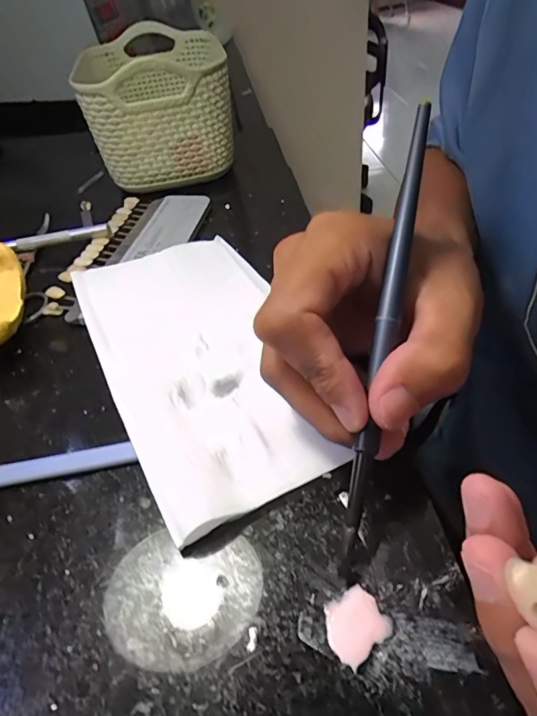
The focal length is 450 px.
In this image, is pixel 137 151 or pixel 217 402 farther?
pixel 137 151

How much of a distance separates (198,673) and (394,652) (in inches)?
2.30

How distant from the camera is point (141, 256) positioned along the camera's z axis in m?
0.29

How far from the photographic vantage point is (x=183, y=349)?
347 mm

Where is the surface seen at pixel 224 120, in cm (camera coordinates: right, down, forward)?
(-3.4, -18.5, 34.9)

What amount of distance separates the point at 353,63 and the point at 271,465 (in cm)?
119.3

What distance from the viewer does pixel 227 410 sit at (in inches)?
7.92

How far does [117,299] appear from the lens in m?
0.30

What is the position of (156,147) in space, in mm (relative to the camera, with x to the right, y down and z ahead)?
(-86, -161, 343)

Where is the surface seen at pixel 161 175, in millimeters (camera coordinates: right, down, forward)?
(-85, -146, 358)

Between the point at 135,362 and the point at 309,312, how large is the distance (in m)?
0.23

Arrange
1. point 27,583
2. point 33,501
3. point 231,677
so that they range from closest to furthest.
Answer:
point 231,677 → point 27,583 → point 33,501

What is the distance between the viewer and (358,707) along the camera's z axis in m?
0.12

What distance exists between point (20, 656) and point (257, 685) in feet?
0.25

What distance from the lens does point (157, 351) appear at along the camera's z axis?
33.8 centimetres

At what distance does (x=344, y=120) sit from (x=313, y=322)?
1175 millimetres

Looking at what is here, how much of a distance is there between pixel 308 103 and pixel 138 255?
97.9cm

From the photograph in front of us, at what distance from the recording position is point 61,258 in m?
0.32

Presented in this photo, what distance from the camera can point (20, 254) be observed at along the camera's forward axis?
12.30 inches

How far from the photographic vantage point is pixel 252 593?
147 mm

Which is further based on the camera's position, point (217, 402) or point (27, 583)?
point (217, 402)

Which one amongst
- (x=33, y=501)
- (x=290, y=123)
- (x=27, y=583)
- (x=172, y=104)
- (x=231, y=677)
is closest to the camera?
(x=231, y=677)

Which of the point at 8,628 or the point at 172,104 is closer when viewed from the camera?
the point at 8,628
